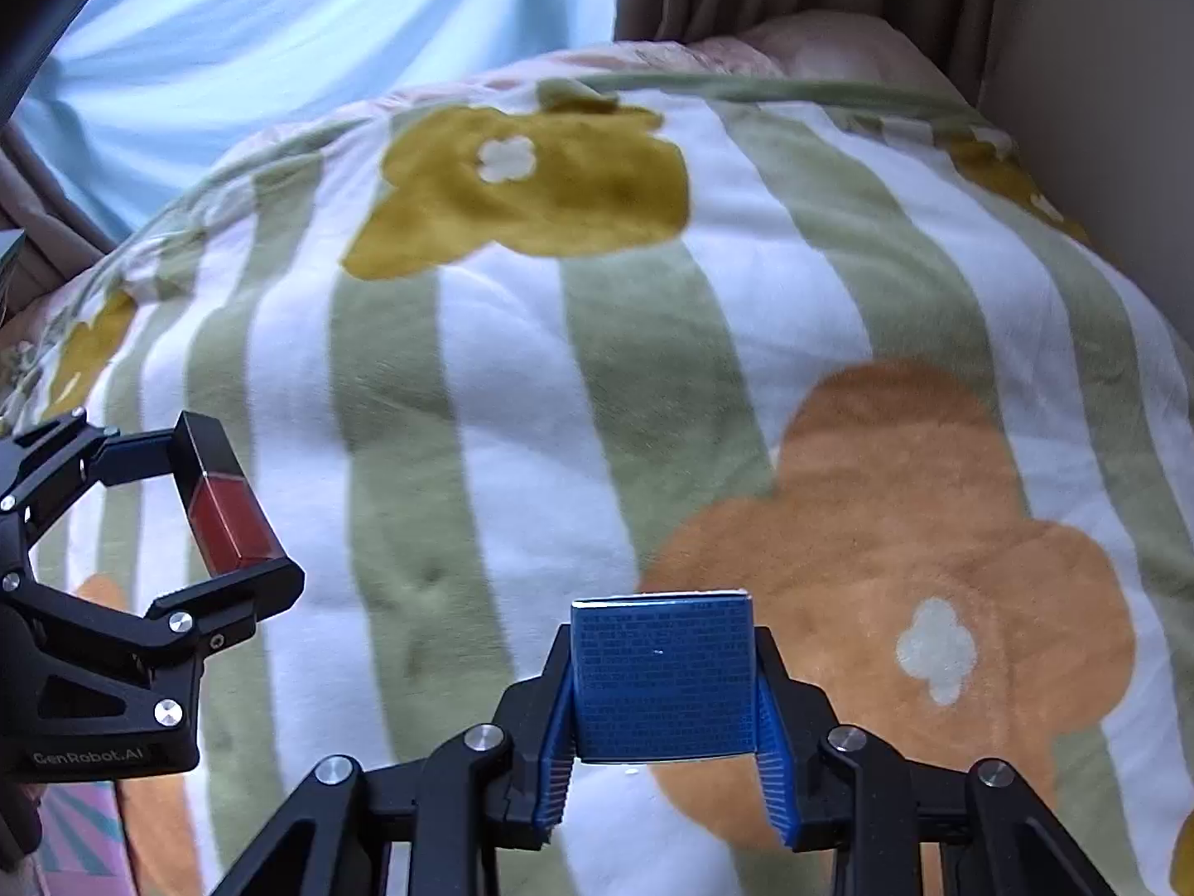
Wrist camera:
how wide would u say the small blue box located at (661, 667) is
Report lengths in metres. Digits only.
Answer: 0.036
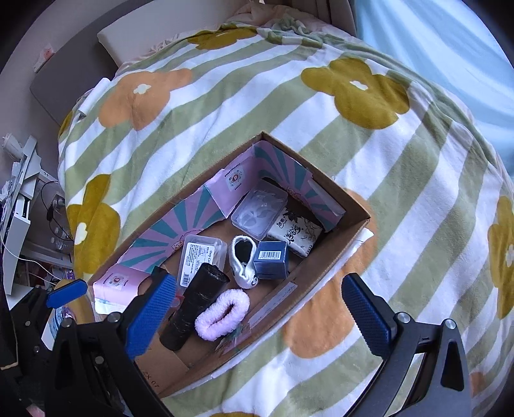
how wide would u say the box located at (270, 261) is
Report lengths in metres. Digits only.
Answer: 0.041
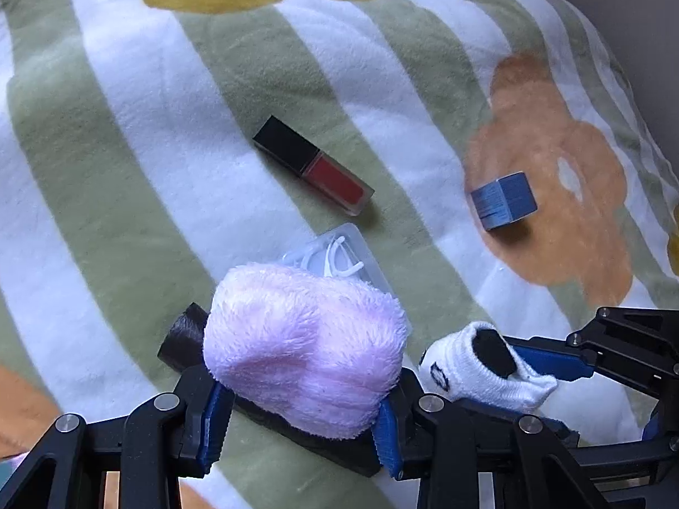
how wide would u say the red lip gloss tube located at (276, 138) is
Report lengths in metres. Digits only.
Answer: 0.021
